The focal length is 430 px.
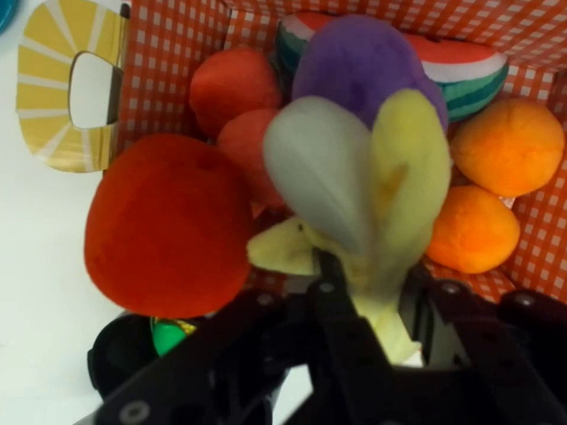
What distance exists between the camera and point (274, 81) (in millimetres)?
240

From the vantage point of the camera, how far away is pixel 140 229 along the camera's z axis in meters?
0.162

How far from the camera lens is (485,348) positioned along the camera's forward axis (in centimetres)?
9.4

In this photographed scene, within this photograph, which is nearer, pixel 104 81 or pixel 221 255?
pixel 221 255

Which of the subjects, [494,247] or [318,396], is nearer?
[318,396]

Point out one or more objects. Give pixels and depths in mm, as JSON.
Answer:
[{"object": "big red toy", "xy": [166, 229], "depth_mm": 162}, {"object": "purple plum", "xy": [367, 59], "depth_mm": 177}, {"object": "watermelon slice", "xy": [468, 71], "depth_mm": 230}, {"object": "banana", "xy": [323, 167], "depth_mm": 144}, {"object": "yellow pineapple-like handle", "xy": [42, 89], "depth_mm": 192}]

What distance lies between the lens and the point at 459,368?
0.099 metres

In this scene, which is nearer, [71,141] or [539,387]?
[539,387]

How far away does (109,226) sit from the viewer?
0.543 feet

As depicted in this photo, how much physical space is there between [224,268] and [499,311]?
0.100 metres

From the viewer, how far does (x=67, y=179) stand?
0.319 m

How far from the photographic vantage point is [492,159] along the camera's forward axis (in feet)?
0.799

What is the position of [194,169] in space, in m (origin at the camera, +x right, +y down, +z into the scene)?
(-0.036, -0.018, 0.175)

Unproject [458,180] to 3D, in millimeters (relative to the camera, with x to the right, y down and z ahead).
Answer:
(112, -20, 279)

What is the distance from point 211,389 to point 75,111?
0.538 ft

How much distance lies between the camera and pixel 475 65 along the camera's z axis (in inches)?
9.11

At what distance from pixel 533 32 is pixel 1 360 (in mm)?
444

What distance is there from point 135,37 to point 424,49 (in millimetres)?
145
